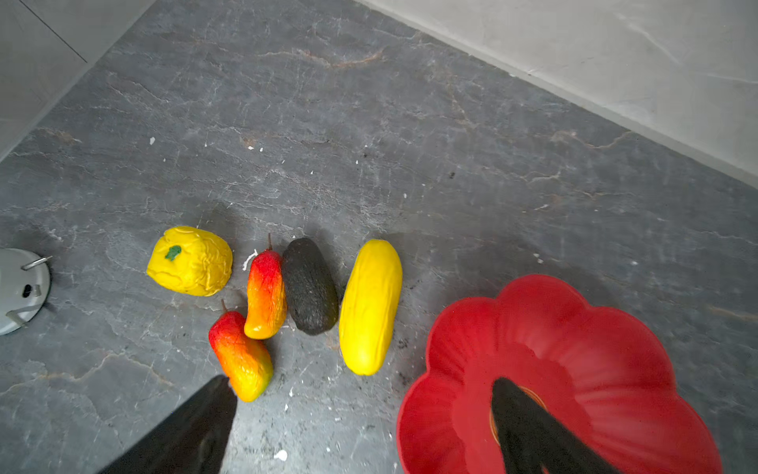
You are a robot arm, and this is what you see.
remaining end effector advance to the red-to-yellow mango-shaped plastic fruit at (243, 356)? (Unit: cm)
Answer: 12 cm
Is the red flower-shaped fruit bowl at (585, 359) still farther away than 5.1 cm along the line the tool tip is pointing? True or false?
Answer: True
How far is it, along the gripper's heading, from the fingertips to the bumpy yellow fruit at (190, 260)? (Unit: cm)
Answer: 15 cm
How far should you strafe to line up with the red flower-shaped fruit bowl at (585, 359)? (Unit: cm)
Answer: 22 cm to the right
Which way to the bumpy yellow fruit at (190, 260) from the tool tip, left or right?
Answer: Left
